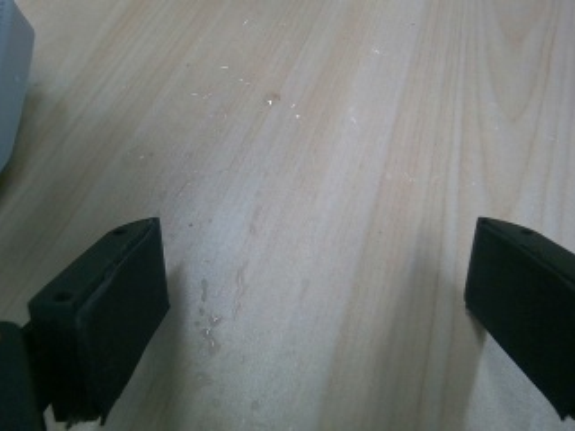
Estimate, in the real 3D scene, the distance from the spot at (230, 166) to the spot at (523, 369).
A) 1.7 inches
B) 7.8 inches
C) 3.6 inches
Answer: C
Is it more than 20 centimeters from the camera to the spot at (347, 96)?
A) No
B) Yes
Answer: A
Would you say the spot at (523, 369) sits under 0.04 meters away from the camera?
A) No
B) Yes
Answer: A
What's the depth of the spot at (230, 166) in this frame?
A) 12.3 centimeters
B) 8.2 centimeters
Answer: A
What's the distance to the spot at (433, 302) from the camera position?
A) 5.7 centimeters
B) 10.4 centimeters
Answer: B
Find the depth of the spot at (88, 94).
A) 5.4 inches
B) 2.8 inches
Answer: A
